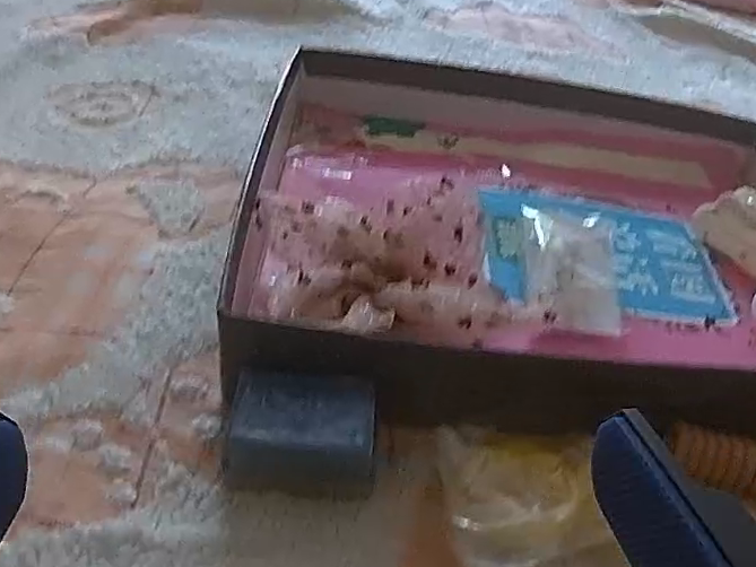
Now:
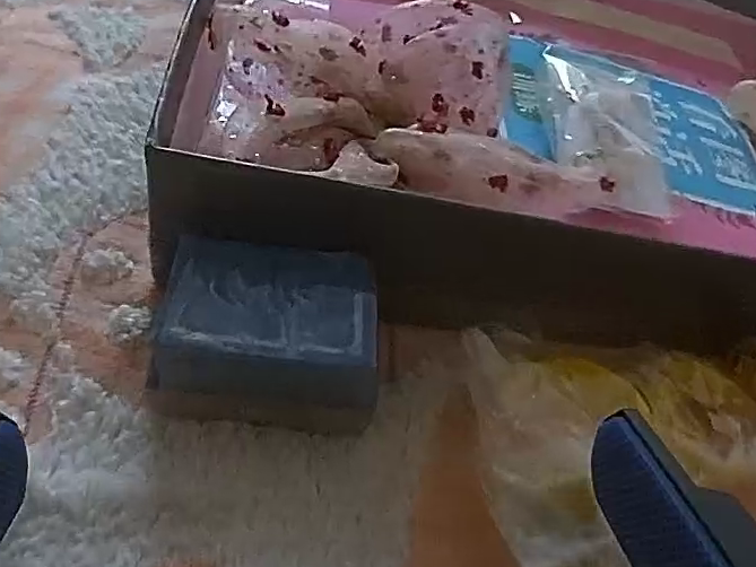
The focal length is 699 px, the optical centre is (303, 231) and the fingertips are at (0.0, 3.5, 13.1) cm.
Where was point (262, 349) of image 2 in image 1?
[297, 442]
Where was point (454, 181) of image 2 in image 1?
[435, 322]
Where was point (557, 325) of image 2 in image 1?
[508, 421]
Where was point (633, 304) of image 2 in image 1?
[574, 403]
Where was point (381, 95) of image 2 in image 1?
[385, 257]
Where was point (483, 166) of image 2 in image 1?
[456, 311]
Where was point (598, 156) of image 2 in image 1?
[558, 292]
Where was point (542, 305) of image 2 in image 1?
[499, 408]
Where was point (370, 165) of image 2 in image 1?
[372, 315]
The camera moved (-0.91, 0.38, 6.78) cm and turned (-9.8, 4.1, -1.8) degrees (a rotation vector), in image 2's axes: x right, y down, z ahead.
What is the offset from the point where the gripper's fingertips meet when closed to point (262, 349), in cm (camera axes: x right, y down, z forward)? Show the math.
Same point in image 1: (297, 442)
Lens distortion: too large to triangulate
Depth by eye: about 12.1 cm
Right of the camera = (x - centre x) * depth / focal length = (262 - 303) * 12.1 / 699 = -0.7 cm
Down from the camera = (y - centre y) * depth / focal length = (349 - 231) * 12.1 / 699 = 2.0 cm
Offset = (right, down, depth) - fingertips = (-0.7, 2.0, 12.1) - (0.0, 3.5, 13.1) = (-0.7, -1.5, -1.0) cm
Between the fingers? maybe
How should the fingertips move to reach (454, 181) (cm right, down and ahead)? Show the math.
Same point in image 1: (435, 322)
Lens distortion: small
Corrected for the turn = (435, 322) rotated by (9.8, -4.1, 1.8) degrees = (382, 205)
Shift in x = 382 - 454 = -72 px
Pixels from centre = 382 - 303 = 79 px
Depth = (focal length * move right - pixels from centre * move ahead) / shift = (699 * (-0.91) - 79 * 6.78) / (-72) = (-636.09 - 535.62) / (-72) = -1171.71 / (-72) = 16.3 cm
Right of the camera = (x - centre x) * depth / focal length = (454 - 303) * 16.3 / 699 = 3.5 cm
Down from the camera = (y - centre y) * depth / focal length = (181 - 231) * 16.3 / 699 = -1.2 cm
Offset = (right, down, depth) - fingertips = (3.5, -1.2, 16.3) - (0.0, 3.5, 13.1) = (3.5, -4.7, 3.2) cm
Between the fingers? no
